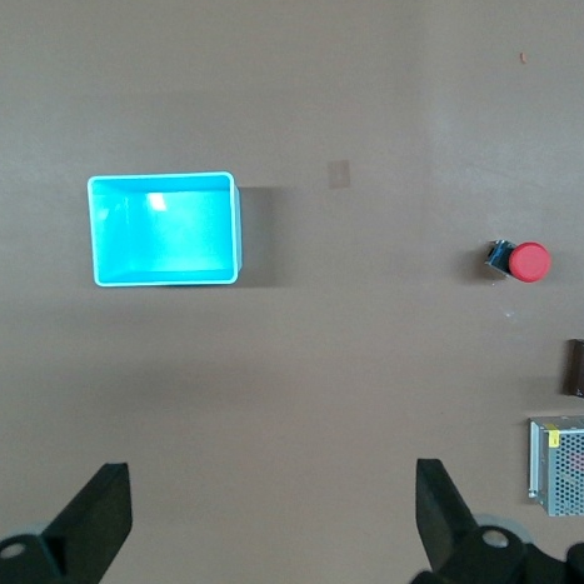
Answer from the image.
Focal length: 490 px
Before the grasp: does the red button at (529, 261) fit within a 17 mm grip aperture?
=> no
